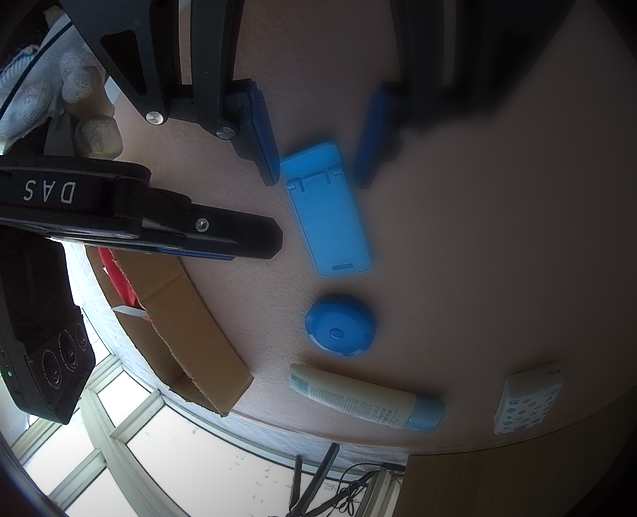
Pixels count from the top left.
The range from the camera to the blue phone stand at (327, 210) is 5.4in.
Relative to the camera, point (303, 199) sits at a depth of 5.5in.
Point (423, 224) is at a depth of 4.8in.
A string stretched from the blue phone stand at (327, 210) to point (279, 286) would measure 3.0in.
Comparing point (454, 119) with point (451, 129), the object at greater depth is point (451, 129).
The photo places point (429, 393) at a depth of 6.7in.
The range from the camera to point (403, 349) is 6.4in.
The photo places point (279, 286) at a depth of 7.1in.
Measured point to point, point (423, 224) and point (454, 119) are 2.5in apart.
